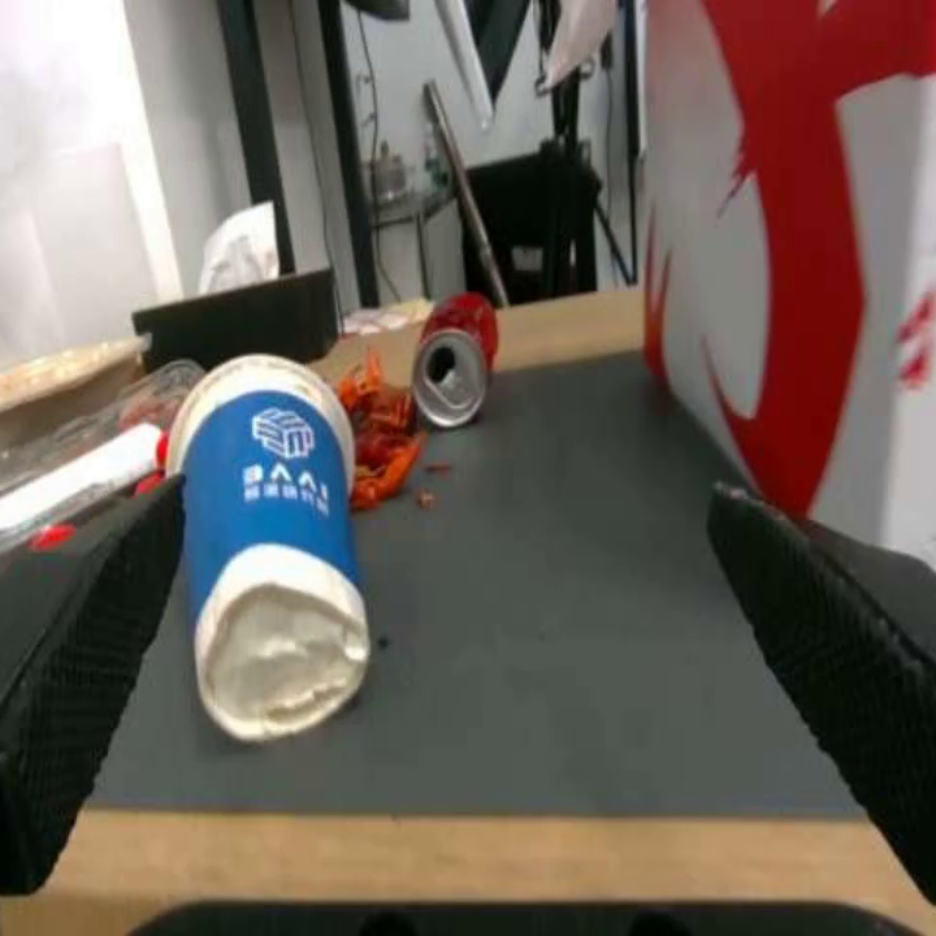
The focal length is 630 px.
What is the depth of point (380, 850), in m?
0.190
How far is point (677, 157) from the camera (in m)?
0.309
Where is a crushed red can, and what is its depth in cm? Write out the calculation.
Position in the image: (455, 352)
Endpoints: (416, 350), (492, 368)
Size in pixels = √((492 - 416)² + (368 - 350)²) = 78 px
Actual size ≈ 5.8 cm
Distance from the camera = focal length × actual size / size in pixels = 630 × 5.8 / 78 = 46.8 cm
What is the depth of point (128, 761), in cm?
24.6
